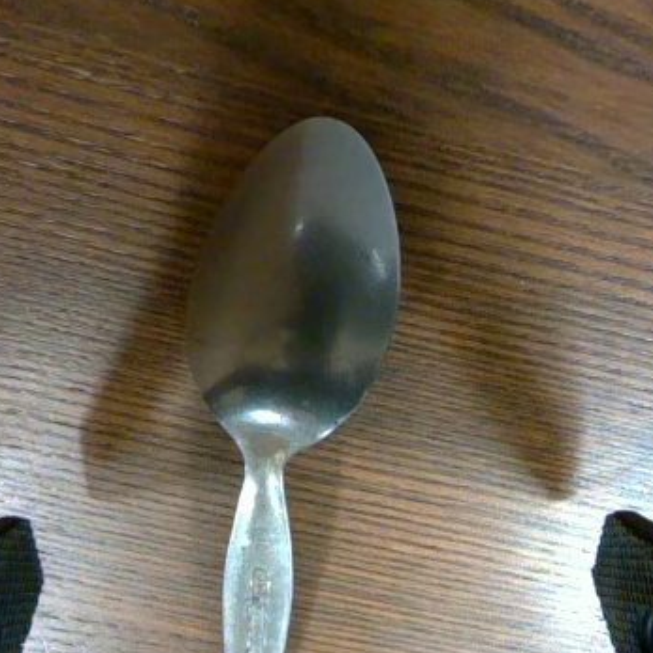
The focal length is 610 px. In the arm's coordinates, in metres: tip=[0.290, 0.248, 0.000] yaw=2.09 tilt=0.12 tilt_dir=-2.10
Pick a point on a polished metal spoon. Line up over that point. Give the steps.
Polished metal spoon: at (292, 303)
Spot straight below the gripper: (320, 503)
Gap right in the picture ≈ -0.003 m
Gap up in the picture ≈ 0.041 m
Picture right, in the arm's axes = (cos(yaw), sin(yaw)) = (cos(2.09), sin(2.09)) = (-0.496, 0.868)
Picture up, in the arm's axes = (-sin(yaw), cos(yaw)) = (-0.868, -0.496)
Move = gap right × picture right + gap up × picture up = -0.003 × (-0.496, 0.868) + 0.041 × (-0.868, -0.496) = (-0.034, -0.023) m
Goal = tip + move = (0.290, 0.248) + (-0.034, -0.023) = (0.256, 0.225) m
Distance to move = √((-0.034)² + (-0.023)²) = 0.041 m
Lined up before moving (within 0.02 m)? 0.041 ≥ 0.02, so no
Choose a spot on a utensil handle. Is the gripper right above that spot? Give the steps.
Utensil handle: at (258, 574)
Spot straight below the gripper: (320, 503)
Gap right in the picture ≈ -0.009 m
Gap up in the picture ≈ -0.006 m
Picture right, in the arm's axes = (cos(yaw), sin(yaw)) = (cos(2.09), sin(2.09)) = (-0.496, 0.868)
Picture up, in the arm's axes = (-sin(yaw), cos(yaw)) = (-0.868, -0.496)
Move = gap right × picture right + gap up × picture up = -0.009 × (-0.496, 0.868) + (-0.006) × (-0.868, -0.496) = (0.010, -0.005) m
Goal = tip + move = (0.290, 0.248) + (0.010, -0.005) = (0.300, 0.243) m
Distance to move = √(0.010² + (-0.005)²) = 0.011 m
Lined up (within 0.02 m)? 0.011 < 0.02, so yes
